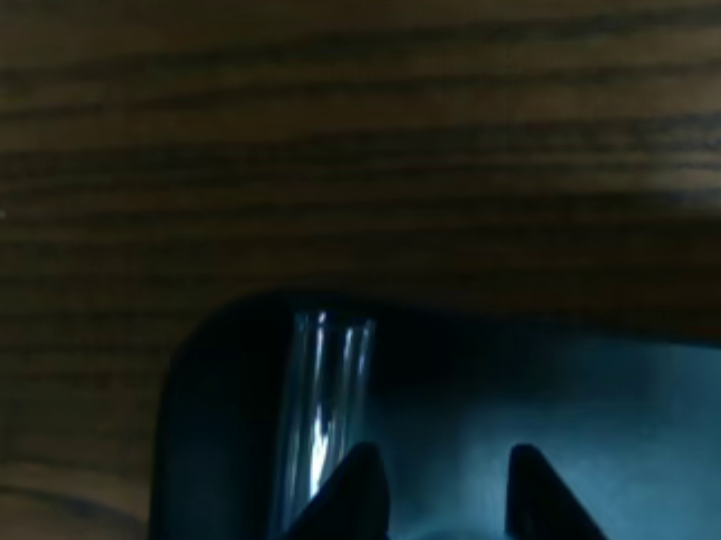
- What's the depth to the surface at (74, 476)? Answer in a sentence.
- The range from the camera to the surface at (74, 476) is 6.9 inches.
- distance from camera to the surface at (119, 367)? Answer in a sentence.
- The range from the camera to the surface at (119, 367) is 6.7 inches.
- How far from the camera would you say the surface at (306, 293) is? Answer in a sentence.
- From the viewpoint of this photo, the surface at (306, 293) is 6.4 inches away.
- Range to the surface at (425, 494)? Answer in a sentence.
- The surface at (425, 494) appears at a camera distance of 6.2 inches.
- Depth of the surface at (34, 59) from the viewer? Answer in a sentence.
- The surface at (34, 59) appears at a camera distance of 6.6 inches.
- What's the depth to the surface at (152, 230)? Answer in a sentence.
- The camera's distance to the surface at (152, 230) comes out to 6.6 inches.
- Depth estimate for the surface at (101, 489), please. Answer in a sentence.
- Measured from the camera, the surface at (101, 489) is 6.9 inches away.
